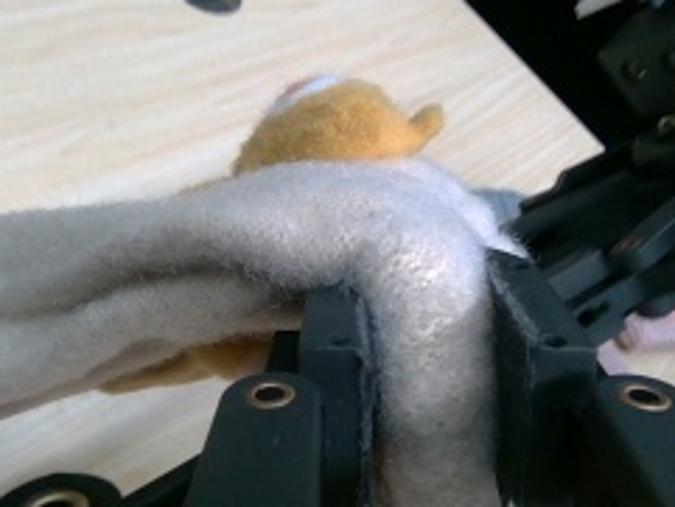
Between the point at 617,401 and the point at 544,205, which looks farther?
the point at 544,205

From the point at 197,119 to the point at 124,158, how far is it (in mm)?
55

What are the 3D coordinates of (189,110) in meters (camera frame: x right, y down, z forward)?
(-0.090, -0.087, 0.376)

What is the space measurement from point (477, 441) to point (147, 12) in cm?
39.9

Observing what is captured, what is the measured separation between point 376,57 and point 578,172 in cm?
28.7

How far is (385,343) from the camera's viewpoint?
8.6 centimetres

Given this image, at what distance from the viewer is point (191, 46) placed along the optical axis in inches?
16.01

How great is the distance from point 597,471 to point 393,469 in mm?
30

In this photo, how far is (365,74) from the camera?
0.459m

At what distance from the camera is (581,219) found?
206mm

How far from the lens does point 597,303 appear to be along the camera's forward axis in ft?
0.505

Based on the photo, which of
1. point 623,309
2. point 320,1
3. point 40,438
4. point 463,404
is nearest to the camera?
point 463,404

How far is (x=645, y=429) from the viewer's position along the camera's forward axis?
63 millimetres

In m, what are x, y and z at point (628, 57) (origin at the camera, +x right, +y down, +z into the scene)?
(0.097, -0.065, 0.198)

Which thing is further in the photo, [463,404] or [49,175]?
[49,175]

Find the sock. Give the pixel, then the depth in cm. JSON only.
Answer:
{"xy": [236, 253], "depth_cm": 9.3}

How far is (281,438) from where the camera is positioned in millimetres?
63

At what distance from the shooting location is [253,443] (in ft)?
0.204
